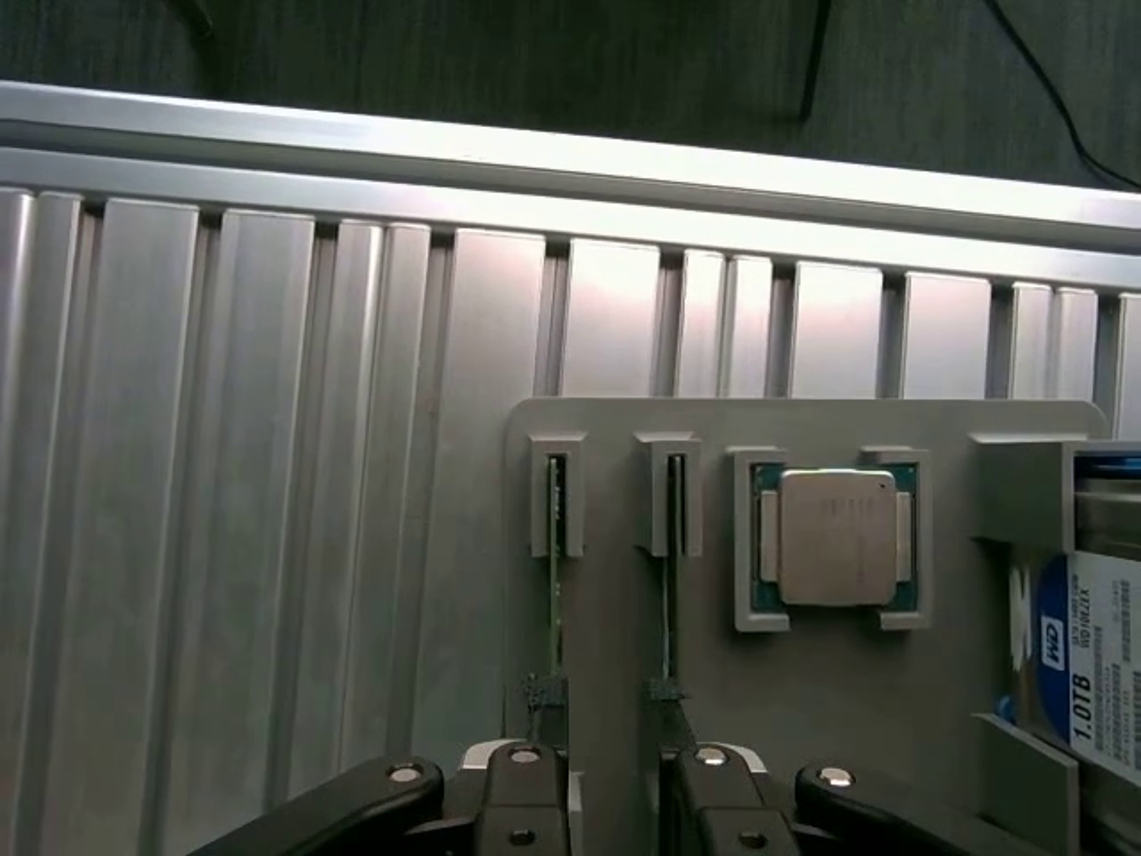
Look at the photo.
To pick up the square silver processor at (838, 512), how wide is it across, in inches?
1.5 inches
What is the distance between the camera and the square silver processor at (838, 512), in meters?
0.222 meters
